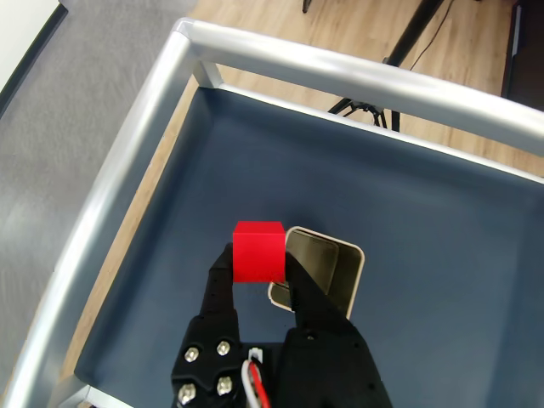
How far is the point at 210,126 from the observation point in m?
0.283

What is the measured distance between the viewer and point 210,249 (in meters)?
0.274

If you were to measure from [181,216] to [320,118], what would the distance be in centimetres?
22.2

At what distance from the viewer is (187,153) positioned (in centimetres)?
28.2

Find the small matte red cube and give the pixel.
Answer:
(257, 250)

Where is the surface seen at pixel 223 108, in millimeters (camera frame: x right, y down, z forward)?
(-58, -129, 282)

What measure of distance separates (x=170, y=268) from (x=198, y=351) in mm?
221

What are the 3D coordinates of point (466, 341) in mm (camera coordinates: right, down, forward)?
(239, 164, 245)

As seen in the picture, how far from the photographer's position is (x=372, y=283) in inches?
10.08

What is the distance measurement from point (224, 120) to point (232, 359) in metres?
0.272

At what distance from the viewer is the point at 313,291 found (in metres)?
0.103

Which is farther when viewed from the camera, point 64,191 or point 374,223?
point 64,191

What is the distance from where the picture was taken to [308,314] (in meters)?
0.091

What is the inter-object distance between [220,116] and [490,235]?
369 millimetres

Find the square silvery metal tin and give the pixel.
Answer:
(350, 280)

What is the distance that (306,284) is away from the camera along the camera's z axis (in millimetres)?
109

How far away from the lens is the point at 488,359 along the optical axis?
0.793 ft

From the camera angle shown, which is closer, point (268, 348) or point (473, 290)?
point (268, 348)

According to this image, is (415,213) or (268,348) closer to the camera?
(268,348)
